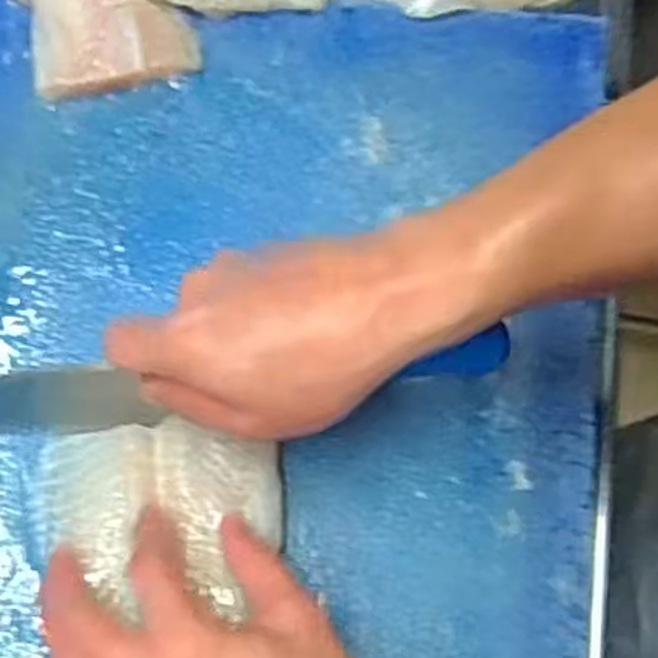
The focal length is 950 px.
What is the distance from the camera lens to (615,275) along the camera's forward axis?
365 millimetres

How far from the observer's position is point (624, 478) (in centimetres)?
56.7

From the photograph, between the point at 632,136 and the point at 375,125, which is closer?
the point at 632,136

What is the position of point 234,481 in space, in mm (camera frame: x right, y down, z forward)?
(-45, 73, 444)

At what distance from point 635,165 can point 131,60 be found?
286mm

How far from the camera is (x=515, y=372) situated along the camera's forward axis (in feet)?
1.622

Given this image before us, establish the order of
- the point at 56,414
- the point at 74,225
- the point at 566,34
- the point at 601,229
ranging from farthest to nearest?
the point at 566,34
the point at 74,225
the point at 56,414
the point at 601,229

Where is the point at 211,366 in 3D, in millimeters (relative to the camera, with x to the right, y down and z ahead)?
(-47, 15, 375)

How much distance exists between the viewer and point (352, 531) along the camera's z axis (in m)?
0.456

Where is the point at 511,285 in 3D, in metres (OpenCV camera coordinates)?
(0.063, -0.014, 0.359)

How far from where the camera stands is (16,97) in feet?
1.740

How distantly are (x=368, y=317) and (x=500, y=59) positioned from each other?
26.1cm

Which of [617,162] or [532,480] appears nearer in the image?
[617,162]

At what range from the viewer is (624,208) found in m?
0.357

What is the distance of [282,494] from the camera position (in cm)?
44.6

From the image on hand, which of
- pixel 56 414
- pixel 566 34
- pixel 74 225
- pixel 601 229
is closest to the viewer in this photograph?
pixel 601 229

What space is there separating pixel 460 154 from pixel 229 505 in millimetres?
232

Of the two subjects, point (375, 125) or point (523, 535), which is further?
point (375, 125)

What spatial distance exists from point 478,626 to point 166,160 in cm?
29.0

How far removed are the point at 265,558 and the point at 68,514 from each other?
0.102 metres

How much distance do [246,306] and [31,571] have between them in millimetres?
172

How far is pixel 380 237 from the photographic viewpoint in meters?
0.381

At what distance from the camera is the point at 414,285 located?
14.34 inches
